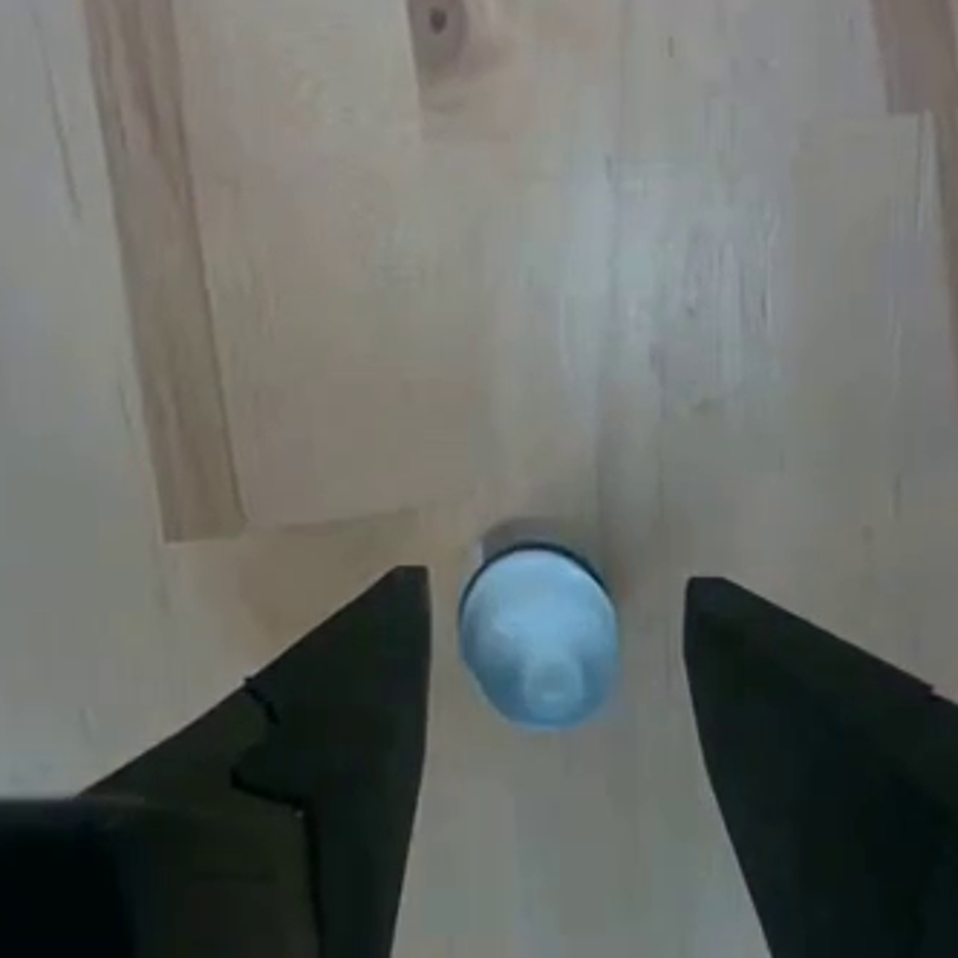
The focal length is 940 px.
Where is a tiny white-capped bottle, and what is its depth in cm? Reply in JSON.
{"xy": [538, 636], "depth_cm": 10.7}
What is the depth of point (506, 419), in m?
0.133
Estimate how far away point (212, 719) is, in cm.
7.0
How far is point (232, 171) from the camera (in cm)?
13.0
